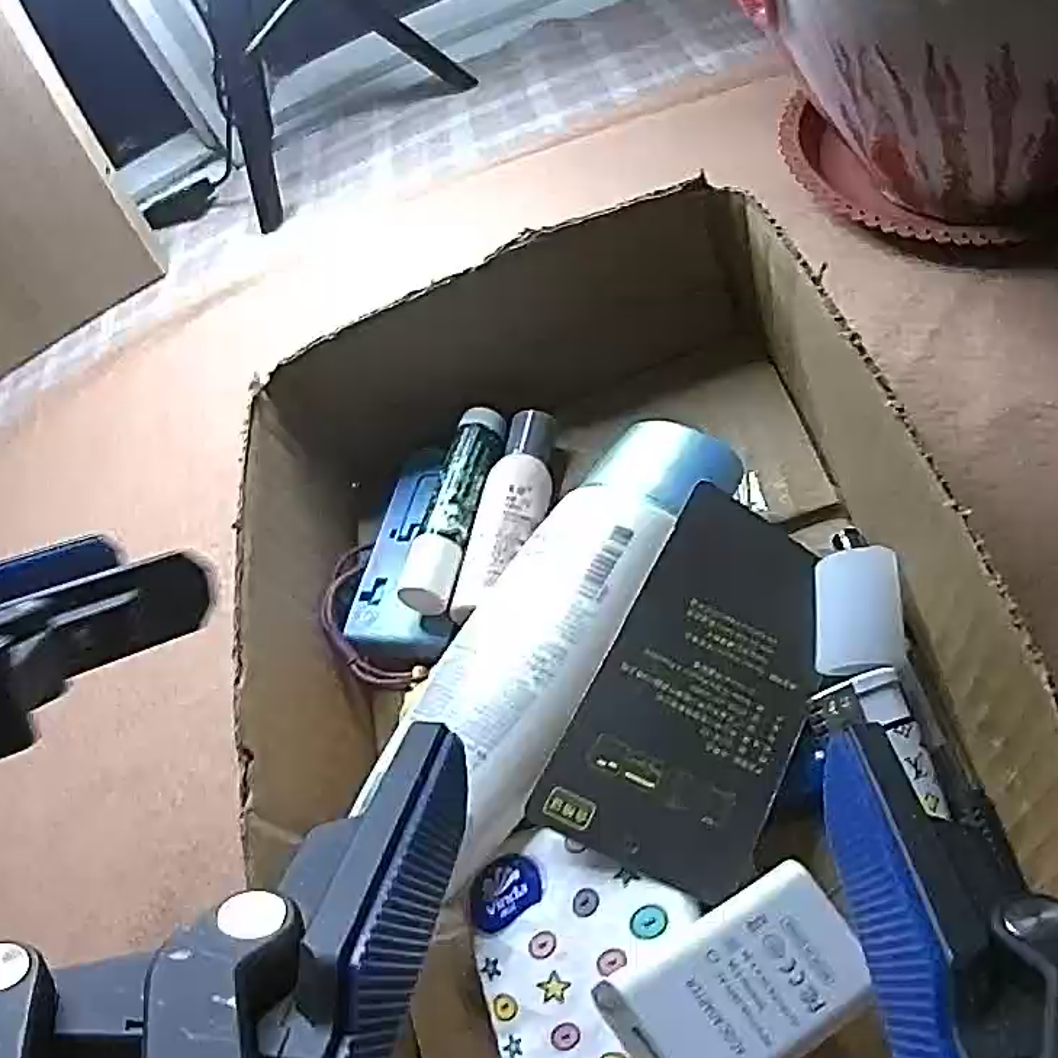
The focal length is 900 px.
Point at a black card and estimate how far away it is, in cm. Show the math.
Pixel: (687, 698)
Edges: (610, 649), (793, 740)
Span in pixels = √((793 − 610)² + (740 − 649)²) = 204 px
True span ≈ 4.9 cm
Depth = focal length × true span ÷ span in pixels = 900 × 4.9 ÷ 204 = 21.6 cm
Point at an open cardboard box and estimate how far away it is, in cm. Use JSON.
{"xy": [791, 289], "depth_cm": 24.7}
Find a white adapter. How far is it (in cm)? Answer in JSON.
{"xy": [756, 980], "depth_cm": 15.2}
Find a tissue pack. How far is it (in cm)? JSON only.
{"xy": [559, 987], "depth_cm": 17.5}
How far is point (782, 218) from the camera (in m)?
0.341
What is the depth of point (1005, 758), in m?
0.181
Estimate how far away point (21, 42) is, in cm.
35.8
